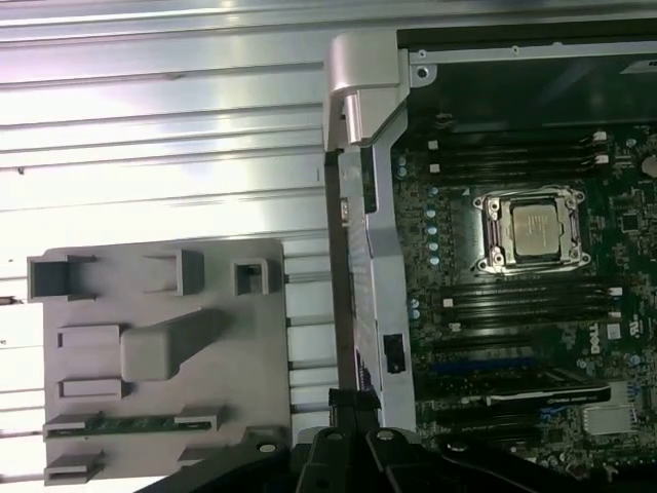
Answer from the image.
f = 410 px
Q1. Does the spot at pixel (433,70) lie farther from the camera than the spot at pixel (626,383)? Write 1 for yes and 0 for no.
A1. 0

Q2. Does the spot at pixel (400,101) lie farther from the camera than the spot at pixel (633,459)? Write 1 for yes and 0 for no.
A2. 0

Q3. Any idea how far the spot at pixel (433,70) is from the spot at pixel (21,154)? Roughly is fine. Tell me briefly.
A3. Estimated: 377 millimeters.

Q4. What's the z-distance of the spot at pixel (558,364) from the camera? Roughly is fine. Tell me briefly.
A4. Around 358 millimeters.

